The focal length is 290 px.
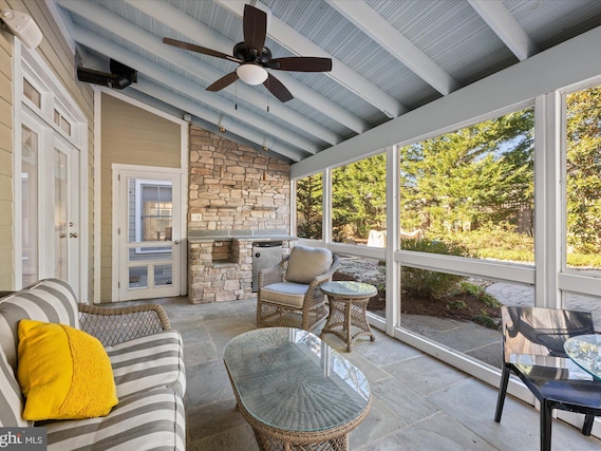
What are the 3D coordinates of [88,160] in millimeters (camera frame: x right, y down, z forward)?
(-2895, -897, 4024)

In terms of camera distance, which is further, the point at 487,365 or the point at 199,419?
the point at 487,365

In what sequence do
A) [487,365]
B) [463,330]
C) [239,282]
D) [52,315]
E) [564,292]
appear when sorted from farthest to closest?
1. [239,282]
2. [463,330]
3. [487,365]
4. [564,292]
5. [52,315]

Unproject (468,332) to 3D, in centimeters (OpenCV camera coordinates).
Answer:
(165, 105, 274)

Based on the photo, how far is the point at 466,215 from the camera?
8.43 feet

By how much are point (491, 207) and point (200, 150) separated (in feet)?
14.7

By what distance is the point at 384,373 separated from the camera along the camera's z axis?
2.41m

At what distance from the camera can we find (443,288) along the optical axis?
120 inches

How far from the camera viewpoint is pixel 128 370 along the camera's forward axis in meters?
1.59

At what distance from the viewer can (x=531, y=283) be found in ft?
6.59

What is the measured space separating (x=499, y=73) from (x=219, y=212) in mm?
4406

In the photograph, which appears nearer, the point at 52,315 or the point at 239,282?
the point at 52,315

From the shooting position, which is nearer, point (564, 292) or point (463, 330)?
point (564, 292)

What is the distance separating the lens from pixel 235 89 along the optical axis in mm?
3560

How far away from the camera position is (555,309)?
5.65 feet

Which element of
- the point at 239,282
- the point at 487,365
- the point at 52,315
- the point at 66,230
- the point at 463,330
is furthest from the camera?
the point at 239,282

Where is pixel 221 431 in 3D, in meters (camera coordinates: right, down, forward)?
(-0.48, 1.26, 1.77)

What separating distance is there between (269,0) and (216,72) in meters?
1.29

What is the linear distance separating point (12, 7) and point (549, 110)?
12.0 ft

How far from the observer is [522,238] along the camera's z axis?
2115 millimetres

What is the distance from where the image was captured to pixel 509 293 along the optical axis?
229cm

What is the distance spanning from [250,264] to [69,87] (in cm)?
317

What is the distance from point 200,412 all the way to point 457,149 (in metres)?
3.01
